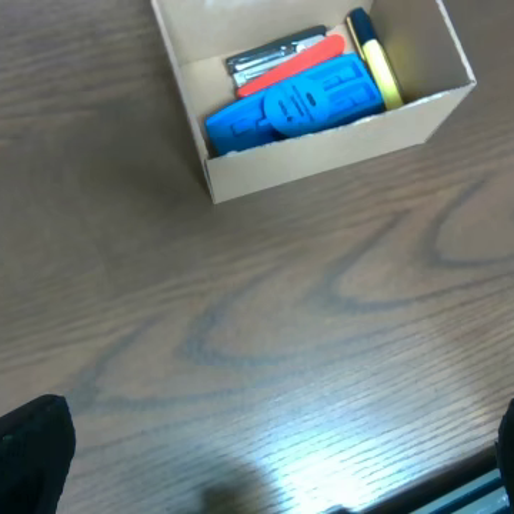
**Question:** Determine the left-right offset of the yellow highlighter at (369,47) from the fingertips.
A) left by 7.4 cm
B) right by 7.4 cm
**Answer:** B

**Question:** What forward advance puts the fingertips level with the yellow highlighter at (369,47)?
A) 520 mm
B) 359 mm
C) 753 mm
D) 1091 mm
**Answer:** B

